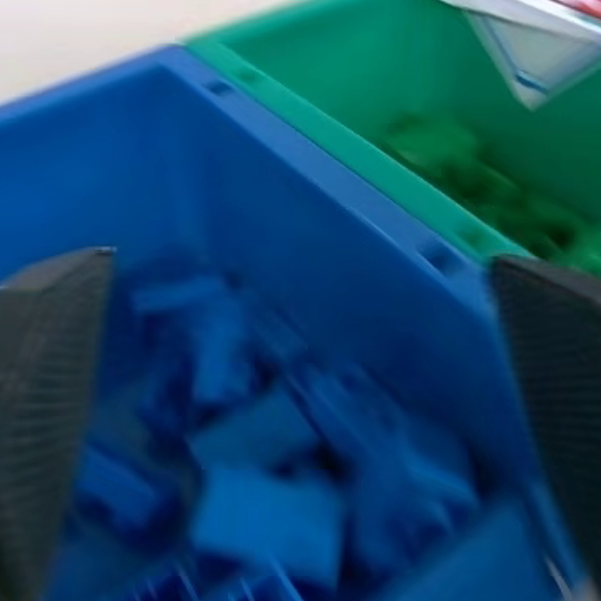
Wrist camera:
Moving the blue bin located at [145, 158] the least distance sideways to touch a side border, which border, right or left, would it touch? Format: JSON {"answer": "left"}
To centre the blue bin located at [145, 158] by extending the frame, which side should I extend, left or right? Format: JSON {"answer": "left"}
